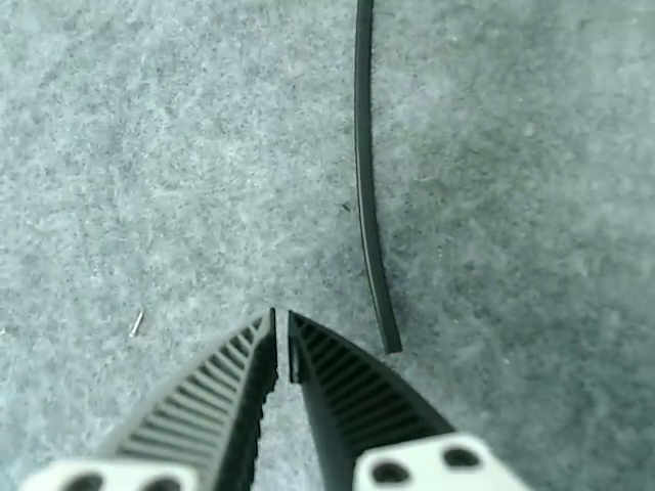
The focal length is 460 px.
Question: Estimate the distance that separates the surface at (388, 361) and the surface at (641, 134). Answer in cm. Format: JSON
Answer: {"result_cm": 10.3}

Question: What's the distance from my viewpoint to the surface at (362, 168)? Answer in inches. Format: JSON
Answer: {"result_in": 6.1}

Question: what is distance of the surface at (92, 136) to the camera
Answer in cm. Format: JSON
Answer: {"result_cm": 18.0}

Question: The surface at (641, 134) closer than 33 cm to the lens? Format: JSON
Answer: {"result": true}

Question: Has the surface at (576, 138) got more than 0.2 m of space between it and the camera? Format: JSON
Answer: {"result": false}

